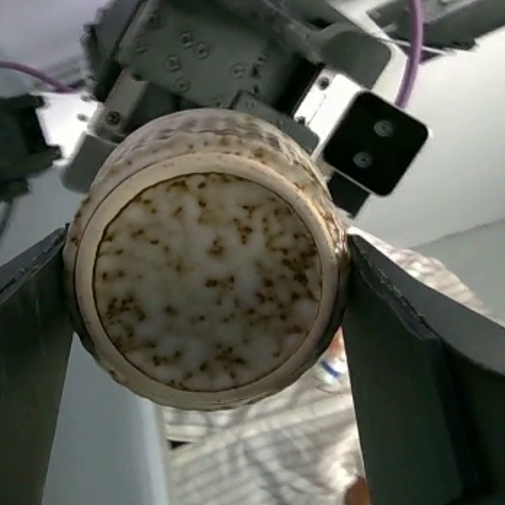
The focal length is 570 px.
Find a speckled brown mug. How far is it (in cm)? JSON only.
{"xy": [205, 247], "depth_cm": 12.1}
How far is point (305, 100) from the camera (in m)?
0.254
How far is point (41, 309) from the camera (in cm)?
11.0
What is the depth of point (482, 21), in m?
0.733
